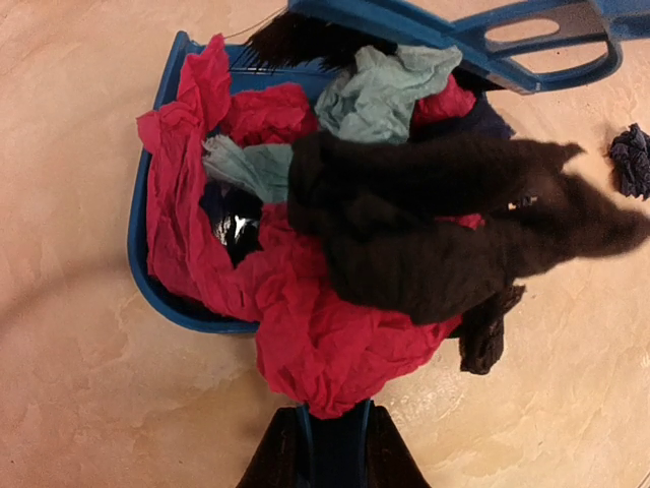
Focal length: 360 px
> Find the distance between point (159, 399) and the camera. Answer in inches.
4.0 inches.
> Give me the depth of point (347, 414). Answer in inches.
3.2 inches.
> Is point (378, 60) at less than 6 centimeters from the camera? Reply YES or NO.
NO.
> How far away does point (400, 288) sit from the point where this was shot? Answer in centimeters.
5.8 centimeters.
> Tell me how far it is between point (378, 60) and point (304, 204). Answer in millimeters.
46 millimeters.
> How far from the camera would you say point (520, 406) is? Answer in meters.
0.119 meters.
